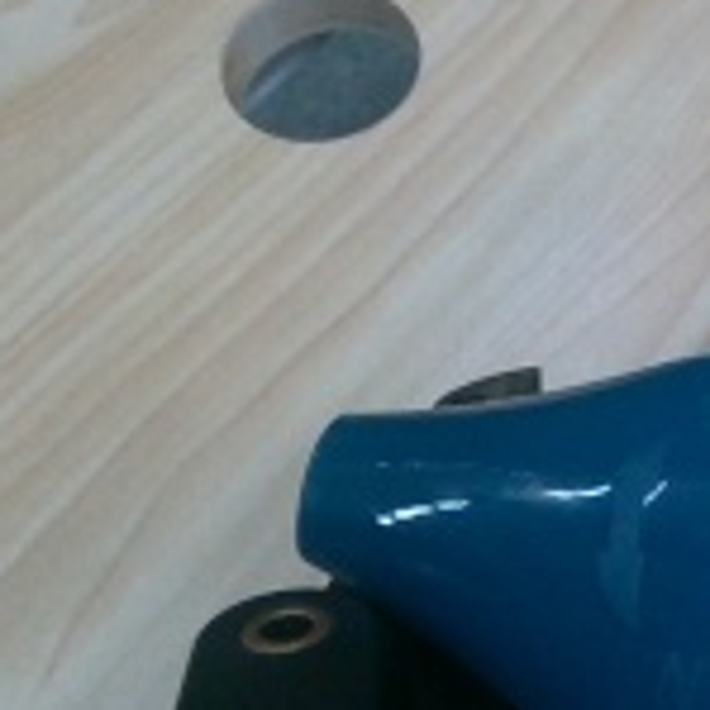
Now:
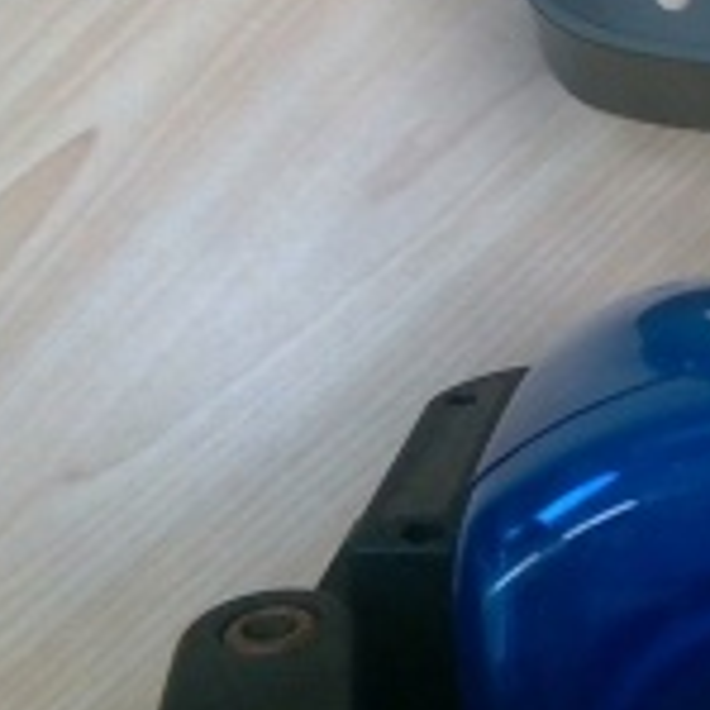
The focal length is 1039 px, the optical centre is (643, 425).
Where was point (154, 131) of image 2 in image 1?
out of view
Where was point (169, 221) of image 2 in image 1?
out of view
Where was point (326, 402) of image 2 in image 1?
out of view
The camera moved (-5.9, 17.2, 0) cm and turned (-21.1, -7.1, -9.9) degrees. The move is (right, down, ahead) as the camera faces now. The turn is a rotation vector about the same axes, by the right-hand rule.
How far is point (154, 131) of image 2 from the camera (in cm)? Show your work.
In image 1: out of view, so can't triangulate
Depth by eye: about 22.4 cm
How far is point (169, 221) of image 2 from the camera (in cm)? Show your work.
In image 1: out of view, so can't triangulate
Depth by eye: about 22.4 cm
